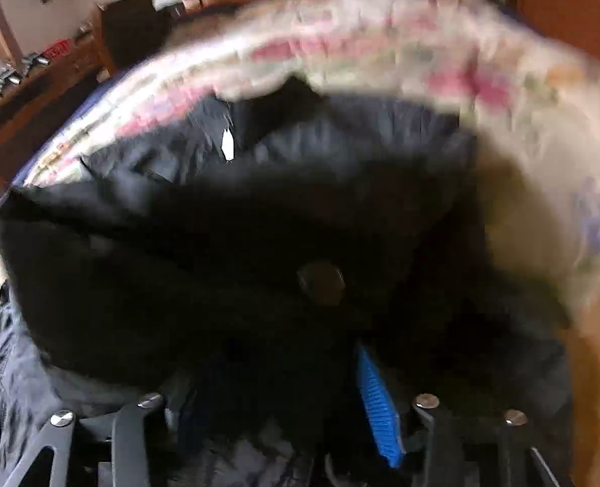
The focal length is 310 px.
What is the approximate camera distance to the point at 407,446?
0.203 feet

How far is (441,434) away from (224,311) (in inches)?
3.75

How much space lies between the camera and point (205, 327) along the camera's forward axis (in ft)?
0.410

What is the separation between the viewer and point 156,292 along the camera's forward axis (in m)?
0.124

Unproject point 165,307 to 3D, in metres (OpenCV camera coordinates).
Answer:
(-0.058, 0.027, 0.124)

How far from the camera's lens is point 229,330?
4.92 inches

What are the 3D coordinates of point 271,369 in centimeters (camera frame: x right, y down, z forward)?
(-1.2, 5.3, 12.5)

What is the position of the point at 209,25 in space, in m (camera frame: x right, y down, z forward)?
(-0.384, -0.964, 1.086)

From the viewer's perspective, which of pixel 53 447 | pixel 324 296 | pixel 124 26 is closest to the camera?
pixel 53 447

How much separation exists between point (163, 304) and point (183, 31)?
4.834 feet

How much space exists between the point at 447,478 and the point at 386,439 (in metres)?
0.027

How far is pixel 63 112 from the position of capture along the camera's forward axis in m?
1.038

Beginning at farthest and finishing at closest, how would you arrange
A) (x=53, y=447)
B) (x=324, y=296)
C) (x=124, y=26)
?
(x=124, y=26), (x=324, y=296), (x=53, y=447)

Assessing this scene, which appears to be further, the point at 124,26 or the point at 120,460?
the point at 124,26

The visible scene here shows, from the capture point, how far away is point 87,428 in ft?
0.192

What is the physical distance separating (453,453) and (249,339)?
0.302ft

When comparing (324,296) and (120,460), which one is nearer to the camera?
(120,460)

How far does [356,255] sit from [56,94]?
1559 mm

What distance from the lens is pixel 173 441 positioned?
0.207 ft

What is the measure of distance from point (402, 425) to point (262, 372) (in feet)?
0.234

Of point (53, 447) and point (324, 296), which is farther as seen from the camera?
point (324, 296)

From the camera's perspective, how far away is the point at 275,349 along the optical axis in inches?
4.95

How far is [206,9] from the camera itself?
118.7 centimetres
